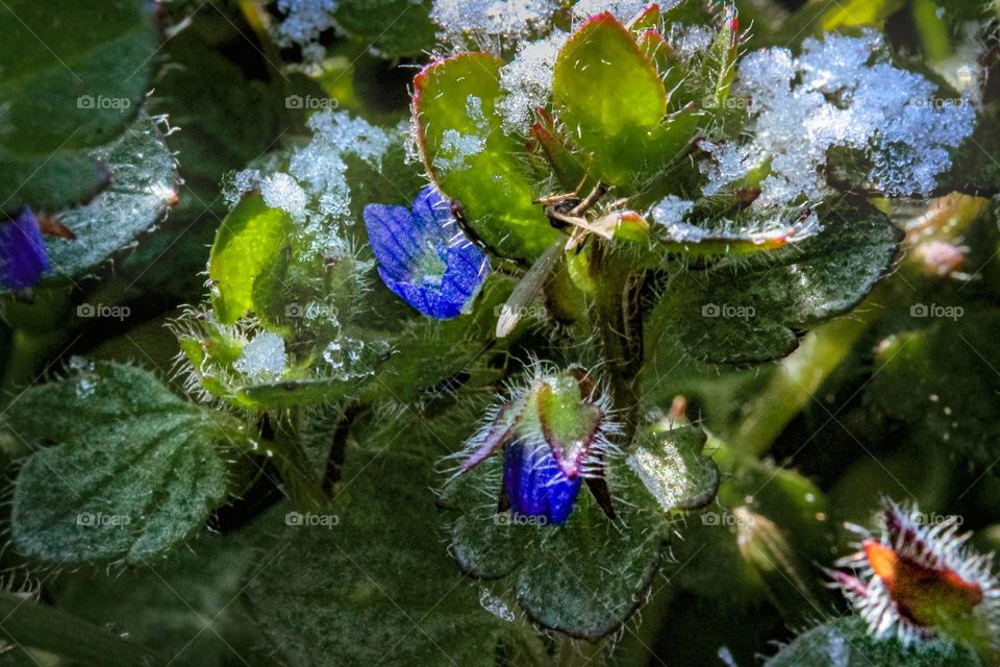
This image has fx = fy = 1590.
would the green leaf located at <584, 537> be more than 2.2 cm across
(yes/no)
no
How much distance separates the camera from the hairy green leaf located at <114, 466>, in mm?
About 76 mm from the camera.
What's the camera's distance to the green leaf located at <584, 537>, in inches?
It's about 3 in away.
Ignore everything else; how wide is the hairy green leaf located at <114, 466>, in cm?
1 cm wide.
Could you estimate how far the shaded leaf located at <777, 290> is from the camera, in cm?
The shaded leaf located at <777, 290> sits about 7 cm away.
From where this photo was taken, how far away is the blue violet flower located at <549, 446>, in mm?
Approximately 66 mm.
